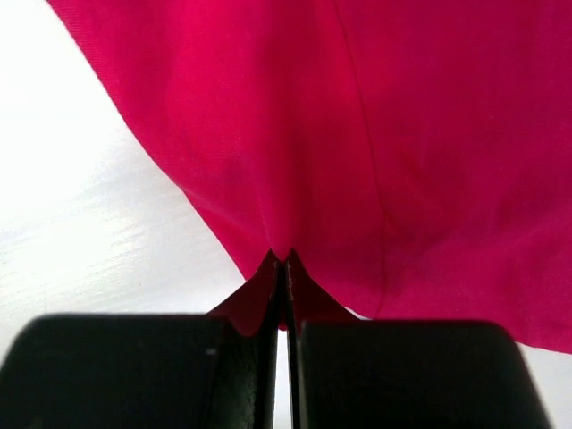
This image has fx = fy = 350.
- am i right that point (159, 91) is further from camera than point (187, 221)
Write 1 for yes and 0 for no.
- 0
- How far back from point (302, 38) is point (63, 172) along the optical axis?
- Approximately 3.6 centimetres.
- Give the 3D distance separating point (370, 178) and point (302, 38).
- I'd say 5.7 centimetres.
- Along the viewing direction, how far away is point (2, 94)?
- Point (2, 94) sits about 14.0 centimetres away.
